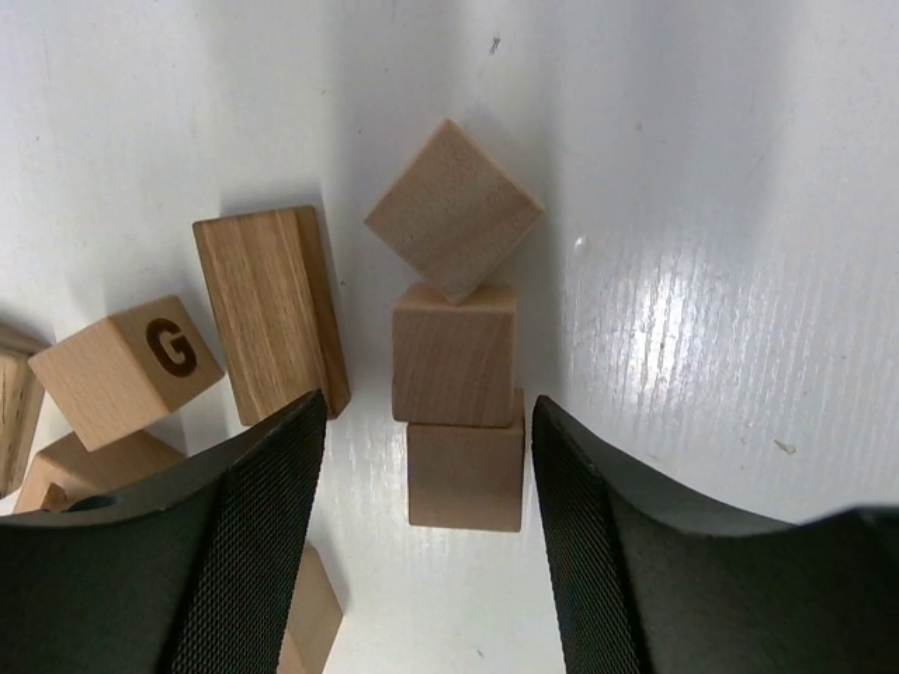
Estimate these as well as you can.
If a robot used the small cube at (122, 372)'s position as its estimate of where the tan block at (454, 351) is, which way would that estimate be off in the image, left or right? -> Left.
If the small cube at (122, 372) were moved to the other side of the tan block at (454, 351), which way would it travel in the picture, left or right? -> Right.
